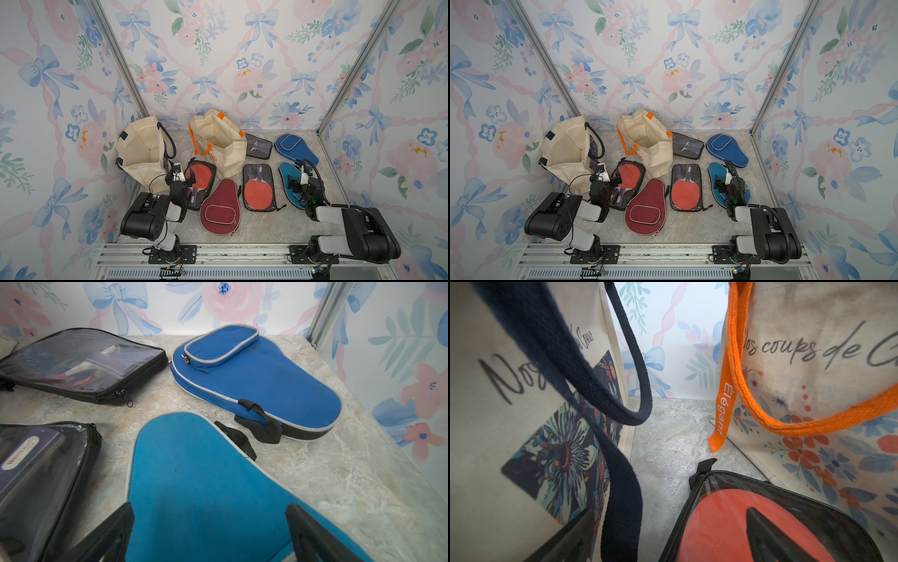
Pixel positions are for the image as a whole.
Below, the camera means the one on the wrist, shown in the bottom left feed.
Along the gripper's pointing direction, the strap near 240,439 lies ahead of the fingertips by 10.6 centimetres.
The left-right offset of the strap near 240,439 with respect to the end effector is 2.9 centimetres to the right.
